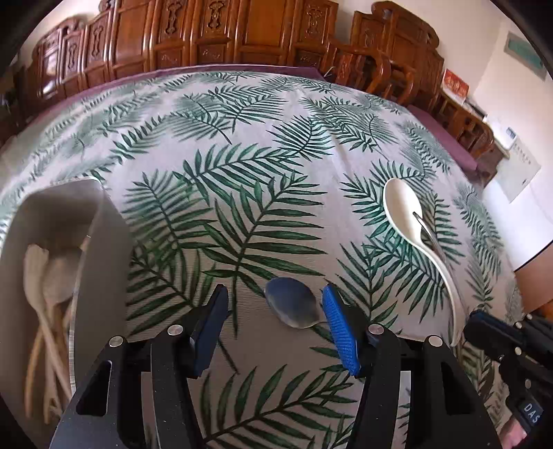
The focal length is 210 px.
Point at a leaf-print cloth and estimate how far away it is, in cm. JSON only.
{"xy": [238, 180], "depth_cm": 18.1}
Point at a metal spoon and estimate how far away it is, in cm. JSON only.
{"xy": [289, 296], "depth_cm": 13.2}
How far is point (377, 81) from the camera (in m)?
0.46
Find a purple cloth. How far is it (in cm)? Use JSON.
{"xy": [423, 116], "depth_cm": 80.7}
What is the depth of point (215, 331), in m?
0.09
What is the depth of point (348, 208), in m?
0.18
